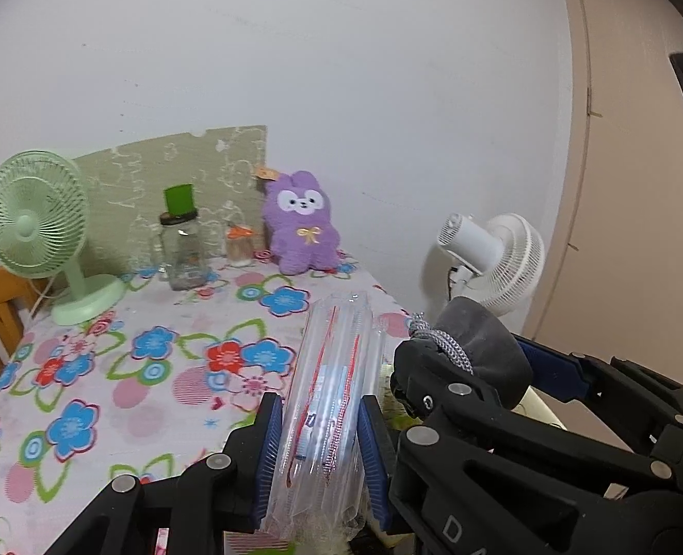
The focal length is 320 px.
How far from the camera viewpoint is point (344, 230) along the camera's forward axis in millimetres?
768

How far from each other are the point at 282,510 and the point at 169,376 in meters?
0.318

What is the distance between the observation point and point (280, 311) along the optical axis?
483mm

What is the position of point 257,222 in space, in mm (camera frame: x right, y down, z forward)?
(-183, -124, 679)

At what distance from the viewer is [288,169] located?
65.7 cm

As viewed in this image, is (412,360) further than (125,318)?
No

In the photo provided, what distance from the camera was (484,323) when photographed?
0.132 metres

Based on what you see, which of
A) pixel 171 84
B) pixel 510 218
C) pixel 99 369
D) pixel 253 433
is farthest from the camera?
pixel 510 218

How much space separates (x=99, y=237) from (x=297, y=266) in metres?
0.447

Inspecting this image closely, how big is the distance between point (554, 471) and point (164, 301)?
1.867 ft

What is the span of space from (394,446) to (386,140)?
0.734 m

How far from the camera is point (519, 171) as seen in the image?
2.938ft

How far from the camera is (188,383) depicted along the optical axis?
332 millimetres

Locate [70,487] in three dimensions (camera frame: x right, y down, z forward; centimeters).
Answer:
(-26.9, 19.9, 17.4)

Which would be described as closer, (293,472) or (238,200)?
(293,472)

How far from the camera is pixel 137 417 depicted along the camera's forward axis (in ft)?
0.902

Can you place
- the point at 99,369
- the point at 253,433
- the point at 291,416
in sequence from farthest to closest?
1. the point at 99,369
2. the point at 291,416
3. the point at 253,433

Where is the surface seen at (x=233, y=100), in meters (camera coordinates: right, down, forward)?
(-0.206, -0.365, 0.547)

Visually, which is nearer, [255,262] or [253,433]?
[253,433]

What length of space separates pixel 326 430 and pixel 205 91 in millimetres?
650

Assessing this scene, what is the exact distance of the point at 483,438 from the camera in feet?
0.217

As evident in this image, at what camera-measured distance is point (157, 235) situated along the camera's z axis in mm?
597

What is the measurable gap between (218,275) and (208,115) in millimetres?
332
